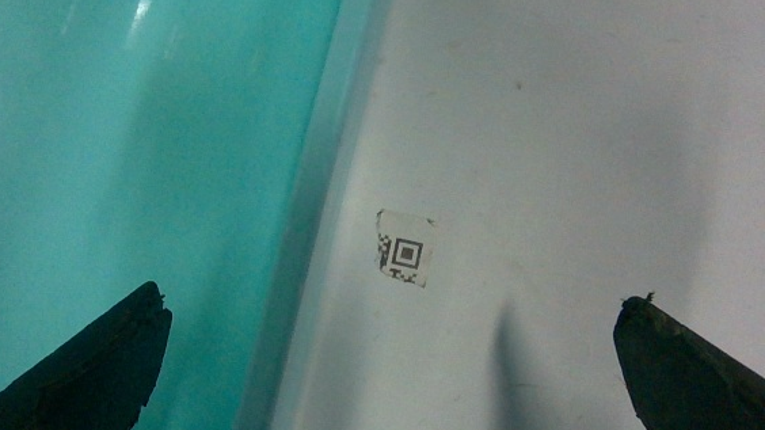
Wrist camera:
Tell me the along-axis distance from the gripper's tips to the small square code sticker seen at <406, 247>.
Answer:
54 millimeters from the fingertips.
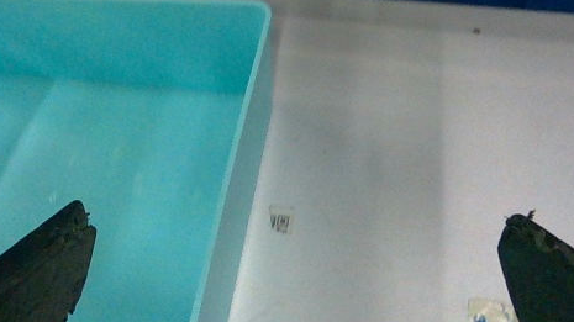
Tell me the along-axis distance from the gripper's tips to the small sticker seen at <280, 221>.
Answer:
186 millimeters from the fingertips.
